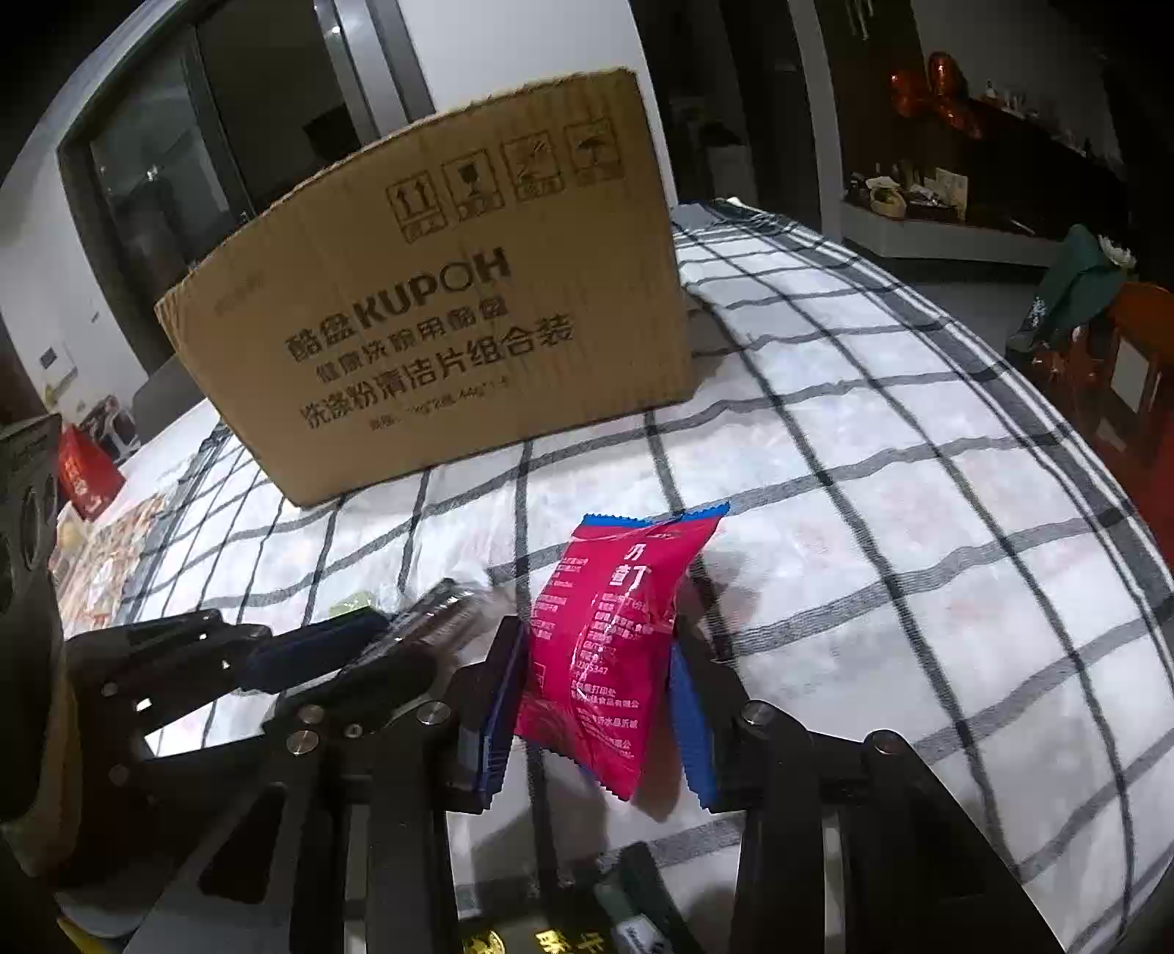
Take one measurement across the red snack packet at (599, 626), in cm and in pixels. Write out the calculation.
Actual size ≈ 3.6 cm
Edges: (533, 605), (669, 650)
Apparent size = √((669 - 533)² + (650 - 605)²) = 143 px
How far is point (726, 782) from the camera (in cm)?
6.4
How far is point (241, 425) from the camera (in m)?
0.17
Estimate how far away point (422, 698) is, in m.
0.12
